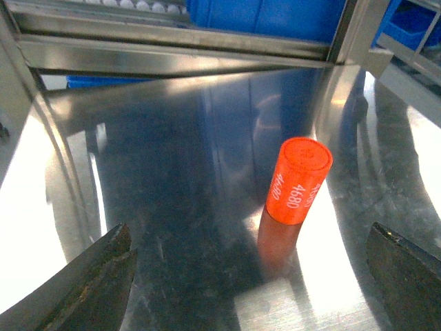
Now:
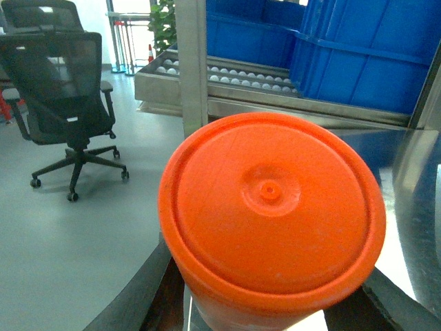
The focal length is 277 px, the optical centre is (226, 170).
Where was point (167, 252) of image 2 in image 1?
on the gripper
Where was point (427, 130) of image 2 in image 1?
[348, 66]
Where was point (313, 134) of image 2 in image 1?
moved
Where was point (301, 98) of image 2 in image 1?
[184, 27]
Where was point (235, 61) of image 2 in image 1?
out of view
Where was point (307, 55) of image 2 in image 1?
out of view
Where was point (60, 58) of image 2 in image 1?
out of view
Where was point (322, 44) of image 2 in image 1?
out of view
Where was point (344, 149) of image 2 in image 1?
moved
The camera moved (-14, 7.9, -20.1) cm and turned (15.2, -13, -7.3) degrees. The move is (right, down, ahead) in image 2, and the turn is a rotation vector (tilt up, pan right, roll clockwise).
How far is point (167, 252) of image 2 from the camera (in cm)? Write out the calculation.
In image 1: it moves with the camera, so can't triangulate
Depth by eye ≈ 7.6 cm
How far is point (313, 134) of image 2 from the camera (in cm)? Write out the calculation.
In image 1: it moved, so can't triangulate
Depth by eye ≈ 6.6 cm
